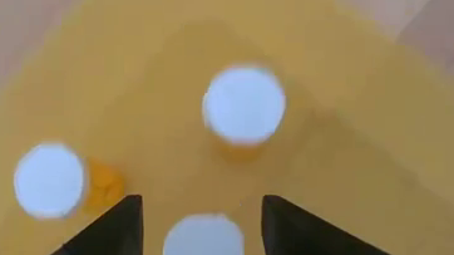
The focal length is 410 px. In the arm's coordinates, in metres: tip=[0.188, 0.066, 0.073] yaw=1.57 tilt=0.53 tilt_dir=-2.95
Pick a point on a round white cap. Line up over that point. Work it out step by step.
Round white cap: pixel (205, 249)
Spot straight below the gripper: (207, 215)
Error right in the picture ≈ -0.001 m
Error up in the picture ≈ -0.011 m
Picture right, in the arm's axes = (cos(yaw), sin(yaw)) = (cos(1.57), sin(1.57)) = (0.001, 1.000)
Picture up, in the arm's axes = (-sin(yaw), cos(yaw)) = (-1.000, 0.001)
Move = error right · picture right + error up · picture up = -0.001 · (0.001, 1.000) + (-0.011) · (-1.000, 0.001) = (0.011, -0.001) m
Target = tip + move = (0.188, 0.066) + (0.011, -0.001) = (0.199, 0.065) m
Distance to move = √(0.011² + (-0.001)²) = 0.011 m
Already lined up (within 0.02 m)? 0.011 < 0.02, so yes
